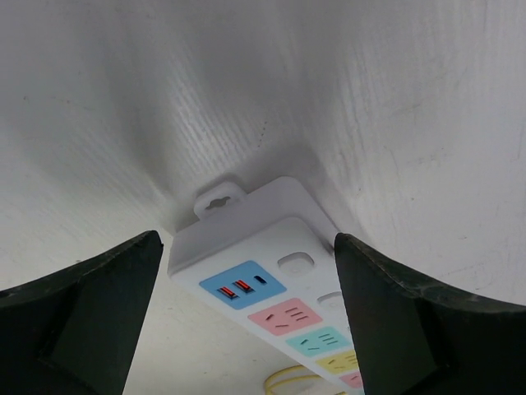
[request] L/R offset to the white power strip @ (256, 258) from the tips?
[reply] 0.5 cm to the right
